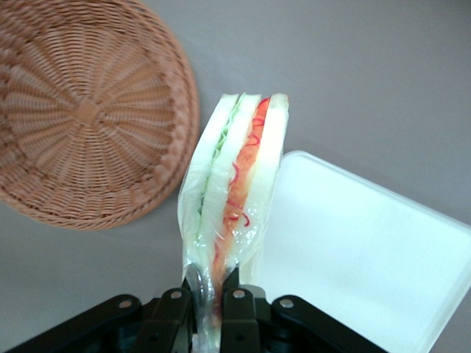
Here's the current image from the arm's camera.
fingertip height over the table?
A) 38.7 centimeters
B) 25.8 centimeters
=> B)
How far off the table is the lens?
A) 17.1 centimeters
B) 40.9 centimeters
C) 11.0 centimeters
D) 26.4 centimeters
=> B)
